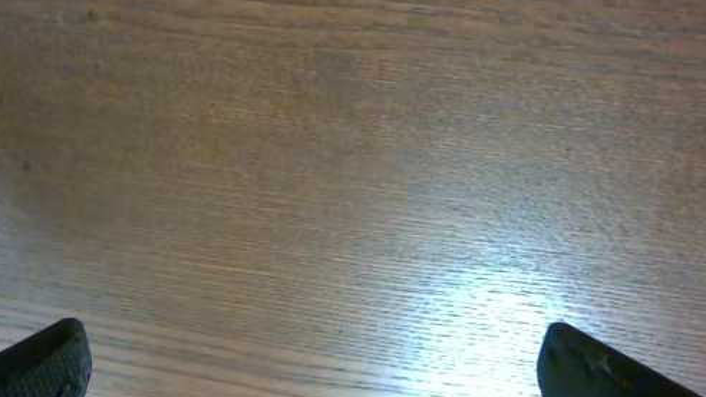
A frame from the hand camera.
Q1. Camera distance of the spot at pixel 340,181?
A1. 19.0 cm

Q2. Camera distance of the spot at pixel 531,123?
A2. 18.2 cm

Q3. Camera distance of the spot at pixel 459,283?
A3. 20.8 cm

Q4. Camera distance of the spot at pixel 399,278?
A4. 20.7 cm

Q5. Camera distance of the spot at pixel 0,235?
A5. 20.0 cm

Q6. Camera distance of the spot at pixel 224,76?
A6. 17.4 cm

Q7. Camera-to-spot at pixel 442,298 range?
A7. 21.1 cm

